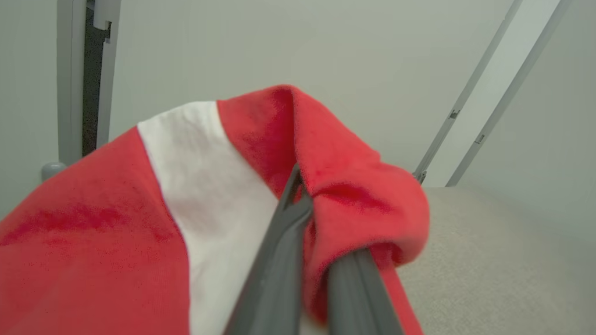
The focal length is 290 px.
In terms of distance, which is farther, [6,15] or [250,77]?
[250,77]

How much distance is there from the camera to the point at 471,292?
1.203 feet

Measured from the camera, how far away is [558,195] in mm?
742

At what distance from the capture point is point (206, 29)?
19.49 inches

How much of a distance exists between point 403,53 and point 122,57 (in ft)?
2.164

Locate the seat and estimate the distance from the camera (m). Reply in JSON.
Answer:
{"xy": [499, 271], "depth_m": 0.427}

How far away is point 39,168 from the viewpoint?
501mm

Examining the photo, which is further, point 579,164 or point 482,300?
point 579,164

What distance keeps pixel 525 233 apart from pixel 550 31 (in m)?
0.617

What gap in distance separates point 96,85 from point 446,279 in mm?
610

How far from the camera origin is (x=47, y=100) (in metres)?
0.450

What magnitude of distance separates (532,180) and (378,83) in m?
0.560

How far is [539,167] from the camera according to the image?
78.8cm

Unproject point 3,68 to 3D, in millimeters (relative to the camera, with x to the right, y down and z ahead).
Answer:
(-420, -140, 400)

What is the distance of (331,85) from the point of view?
70.2cm

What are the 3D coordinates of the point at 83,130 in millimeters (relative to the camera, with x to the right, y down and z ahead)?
(-372, -64, 504)

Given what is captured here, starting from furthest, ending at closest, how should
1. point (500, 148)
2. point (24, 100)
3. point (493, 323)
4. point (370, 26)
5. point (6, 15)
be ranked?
point (500, 148)
point (370, 26)
point (24, 100)
point (6, 15)
point (493, 323)

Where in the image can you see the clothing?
(92, 248)

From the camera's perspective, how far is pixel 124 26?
1.442 feet
